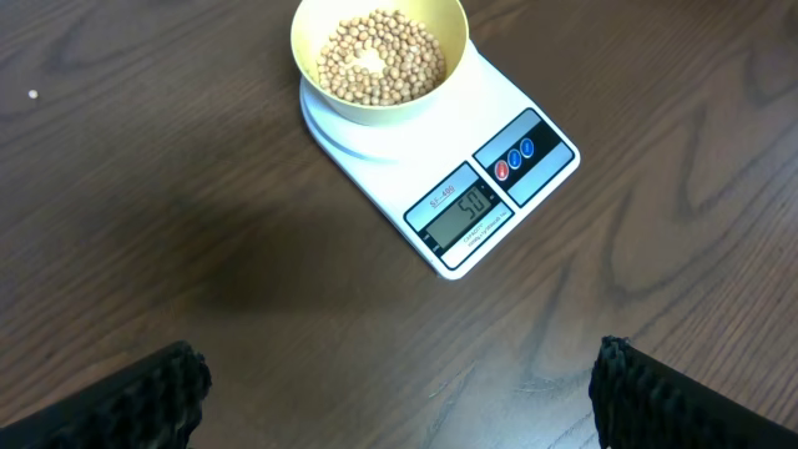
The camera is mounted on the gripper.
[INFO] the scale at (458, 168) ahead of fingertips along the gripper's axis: 0.226 m
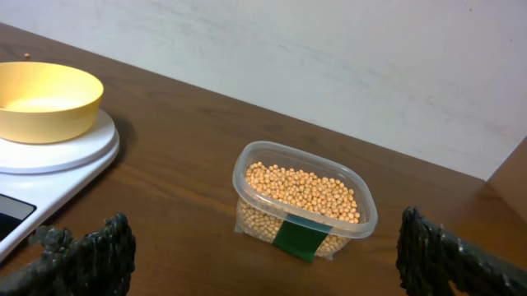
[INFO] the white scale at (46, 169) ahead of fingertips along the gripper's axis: 0.156 m
